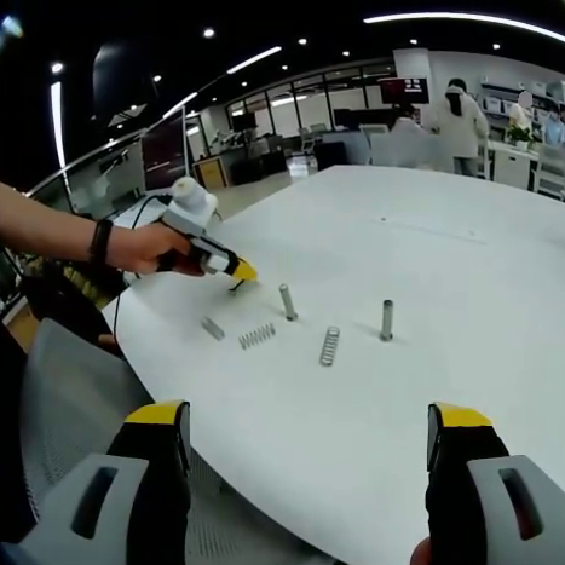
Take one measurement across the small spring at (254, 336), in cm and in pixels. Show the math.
Actual span ≈ 5.0 cm
Endpoints: (241, 343), (273, 328)
Span in the image = √((273 − 241)² + (343 − 328)²) = 35 px
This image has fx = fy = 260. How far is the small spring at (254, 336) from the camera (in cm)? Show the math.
Depth = focal length × actual span ÷ span in the image = 260 × 5.0 ÷ 35 = 37.1 cm
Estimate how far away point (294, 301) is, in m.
0.398
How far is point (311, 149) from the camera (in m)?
4.857
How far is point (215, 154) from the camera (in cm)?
452.6
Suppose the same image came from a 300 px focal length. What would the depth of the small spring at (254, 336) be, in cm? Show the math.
Depth = focal length × actual span ÷ span in the image = 300 × 5.0 ÷ 35 = 42.9 cm
